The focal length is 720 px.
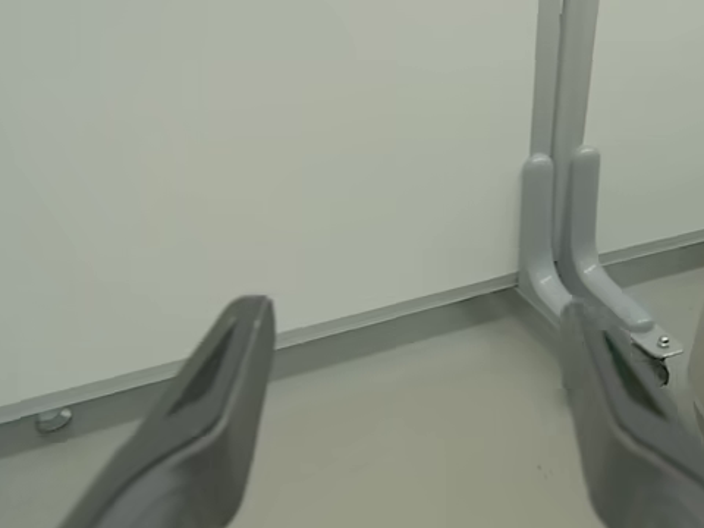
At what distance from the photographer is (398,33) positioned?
716 mm

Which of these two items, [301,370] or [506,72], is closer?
[506,72]

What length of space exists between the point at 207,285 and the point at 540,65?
435 mm

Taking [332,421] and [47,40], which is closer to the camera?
[47,40]

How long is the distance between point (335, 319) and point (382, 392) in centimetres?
10.3

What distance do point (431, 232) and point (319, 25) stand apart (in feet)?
0.888

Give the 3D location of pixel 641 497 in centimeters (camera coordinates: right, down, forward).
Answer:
(3.4, 2.7, 8.0)

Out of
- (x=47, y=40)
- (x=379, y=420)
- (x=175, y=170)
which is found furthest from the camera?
(x=379, y=420)

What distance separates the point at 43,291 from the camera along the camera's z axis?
70.2cm

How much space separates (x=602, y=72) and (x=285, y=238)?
0.411 m

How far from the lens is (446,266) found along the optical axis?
865mm

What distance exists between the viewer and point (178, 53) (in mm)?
652

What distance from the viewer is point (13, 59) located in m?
0.608

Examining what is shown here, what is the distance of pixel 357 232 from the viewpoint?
2.624ft

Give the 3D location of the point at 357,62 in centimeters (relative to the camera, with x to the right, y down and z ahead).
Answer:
(0.7, -19.9, 71.4)

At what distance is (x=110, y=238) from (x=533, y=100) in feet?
1.561

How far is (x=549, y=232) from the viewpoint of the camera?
88.2 cm

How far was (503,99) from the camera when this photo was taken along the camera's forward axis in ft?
2.597

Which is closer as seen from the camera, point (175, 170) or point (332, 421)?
point (175, 170)

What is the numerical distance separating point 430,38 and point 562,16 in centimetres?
16.0

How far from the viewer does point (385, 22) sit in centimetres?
70.6

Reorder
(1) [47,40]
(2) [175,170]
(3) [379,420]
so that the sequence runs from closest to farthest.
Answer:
(1) [47,40], (2) [175,170], (3) [379,420]

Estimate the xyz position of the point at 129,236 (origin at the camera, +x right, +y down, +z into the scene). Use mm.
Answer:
(-213, -26, 709)
